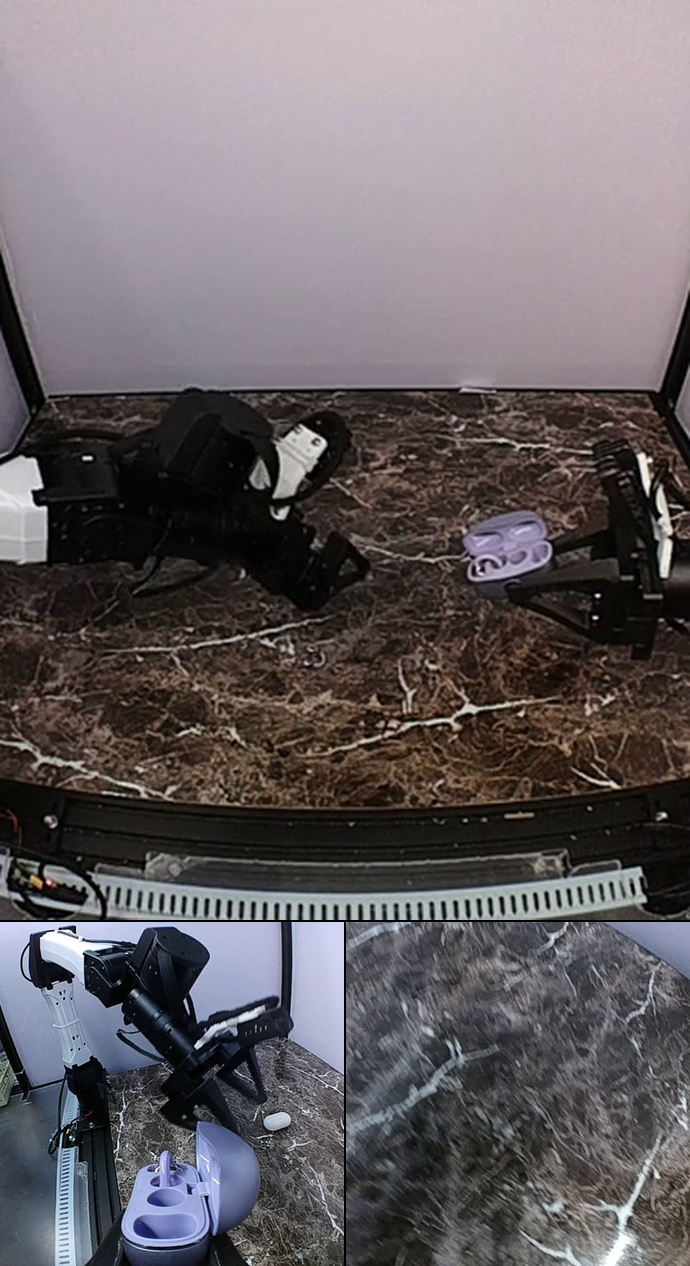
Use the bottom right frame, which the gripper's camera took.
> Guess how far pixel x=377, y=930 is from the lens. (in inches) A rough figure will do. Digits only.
17
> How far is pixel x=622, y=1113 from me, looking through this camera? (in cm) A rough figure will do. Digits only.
36
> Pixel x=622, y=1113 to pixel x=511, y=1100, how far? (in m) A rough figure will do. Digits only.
0.12
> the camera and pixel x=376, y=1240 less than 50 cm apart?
Yes
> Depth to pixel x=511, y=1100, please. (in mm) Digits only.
336
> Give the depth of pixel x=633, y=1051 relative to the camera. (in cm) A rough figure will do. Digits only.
40
